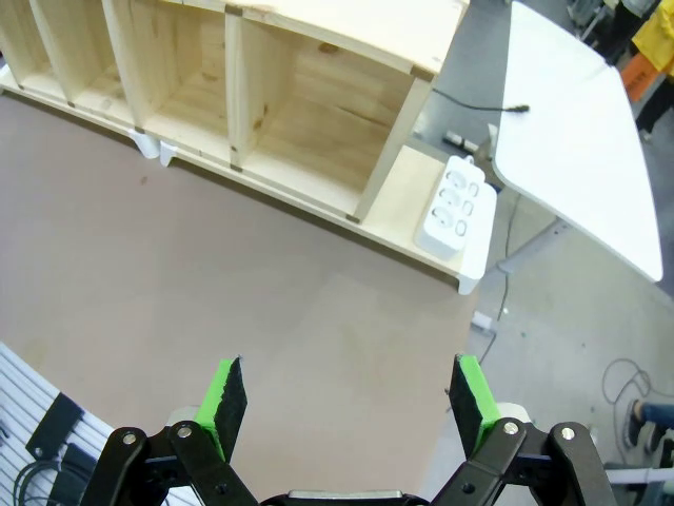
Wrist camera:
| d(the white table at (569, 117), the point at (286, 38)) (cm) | 91.6 |
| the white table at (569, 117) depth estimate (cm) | 94.0 |
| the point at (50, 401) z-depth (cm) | 51.7 |
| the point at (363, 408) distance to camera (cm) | 50.6 |
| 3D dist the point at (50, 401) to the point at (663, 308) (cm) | 317.5 |
